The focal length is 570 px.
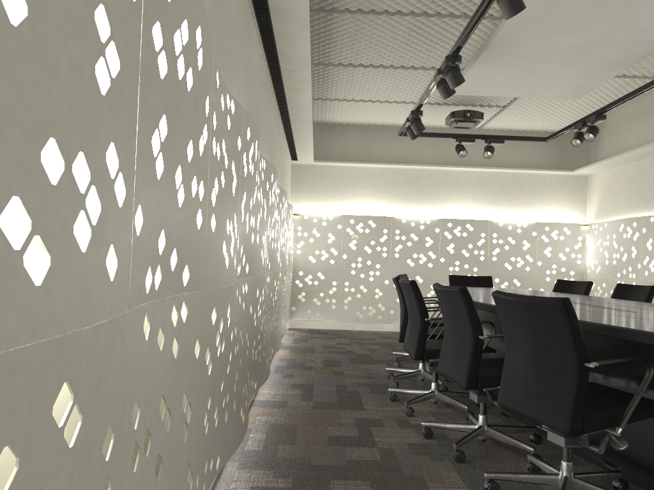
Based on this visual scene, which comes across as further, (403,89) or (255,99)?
(403,89)

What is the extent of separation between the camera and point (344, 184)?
7.03 meters

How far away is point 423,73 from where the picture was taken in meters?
4.89

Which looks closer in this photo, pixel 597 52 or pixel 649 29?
pixel 649 29

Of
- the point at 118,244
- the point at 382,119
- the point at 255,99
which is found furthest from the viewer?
the point at 382,119

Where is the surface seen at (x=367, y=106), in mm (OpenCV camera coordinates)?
(427, -1464, 5968)

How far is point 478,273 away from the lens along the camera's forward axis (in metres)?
6.90

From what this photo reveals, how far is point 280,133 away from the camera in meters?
4.88

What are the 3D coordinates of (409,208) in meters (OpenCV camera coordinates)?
(1.03, -0.45, 7.04)

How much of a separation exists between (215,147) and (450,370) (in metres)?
1.62

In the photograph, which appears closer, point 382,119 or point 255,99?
point 255,99

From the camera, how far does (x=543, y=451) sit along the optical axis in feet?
8.61

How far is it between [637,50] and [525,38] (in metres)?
0.71

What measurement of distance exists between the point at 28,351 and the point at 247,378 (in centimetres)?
203

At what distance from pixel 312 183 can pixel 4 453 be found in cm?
645

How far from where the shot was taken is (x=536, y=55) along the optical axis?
137 inches

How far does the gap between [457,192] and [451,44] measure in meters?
3.03

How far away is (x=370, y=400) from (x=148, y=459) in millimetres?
2566

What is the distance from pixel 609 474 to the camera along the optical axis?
7.02 feet

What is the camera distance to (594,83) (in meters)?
3.96

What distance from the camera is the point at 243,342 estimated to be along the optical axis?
2392 millimetres

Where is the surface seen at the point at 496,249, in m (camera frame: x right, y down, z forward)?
(2.11, 0.05, 7.04)

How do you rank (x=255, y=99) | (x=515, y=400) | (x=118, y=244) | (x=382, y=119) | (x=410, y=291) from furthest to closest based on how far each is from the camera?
(x=382, y=119), (x=410, y=291), (x=255, y=99), (x=515, y=400), (x=118, y=244)
